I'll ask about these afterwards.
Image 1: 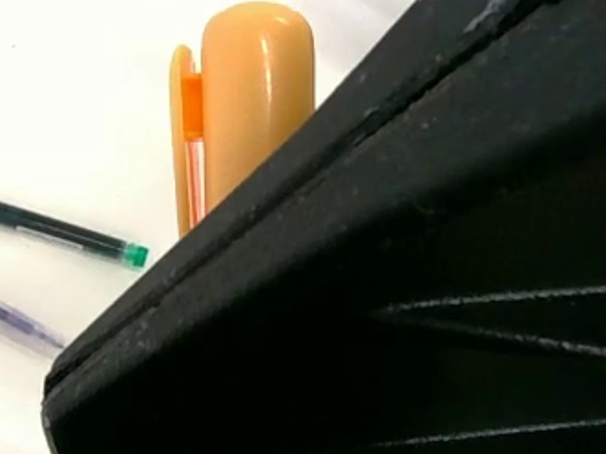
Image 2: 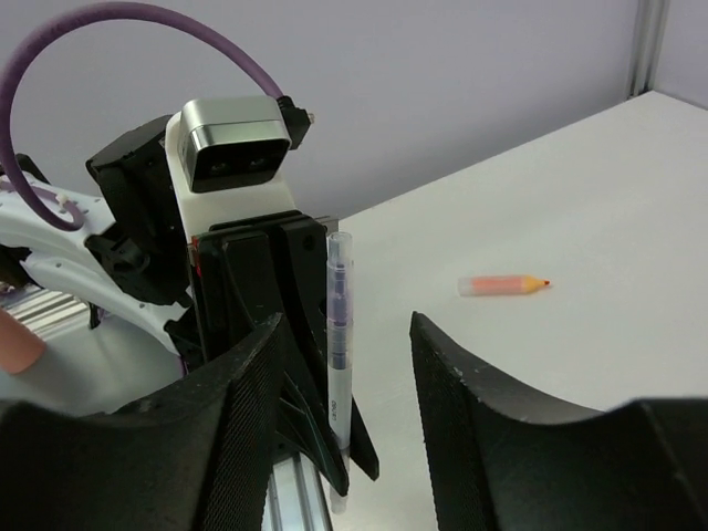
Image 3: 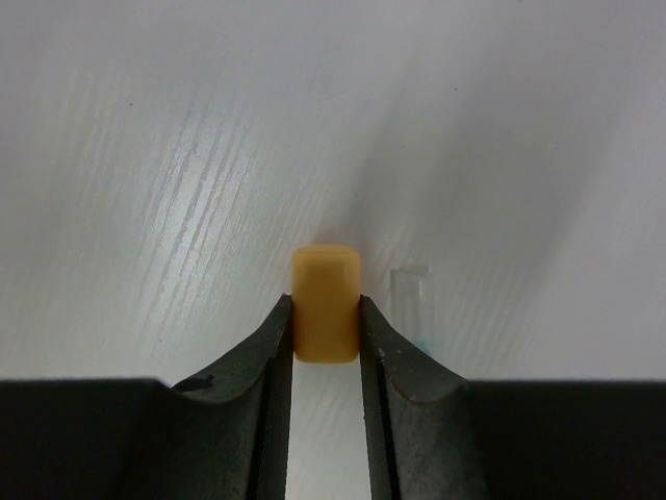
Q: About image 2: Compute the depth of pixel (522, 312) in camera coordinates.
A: Roughly 48.5 cm.
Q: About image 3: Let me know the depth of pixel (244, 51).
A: Maybe 14.1 cm.
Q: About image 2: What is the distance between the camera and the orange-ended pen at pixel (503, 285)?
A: Maybe 50.6 cm.
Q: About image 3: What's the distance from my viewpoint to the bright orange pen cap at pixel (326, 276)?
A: About 13.3 cm.
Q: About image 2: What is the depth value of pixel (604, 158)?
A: It's about 63.2 cm away.
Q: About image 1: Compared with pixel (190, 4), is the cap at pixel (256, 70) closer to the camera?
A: yep
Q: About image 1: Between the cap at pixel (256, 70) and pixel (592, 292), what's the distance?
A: Looks like 4.5 cm.
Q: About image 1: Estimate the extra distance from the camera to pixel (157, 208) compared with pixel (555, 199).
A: Close to 29.9 cm.
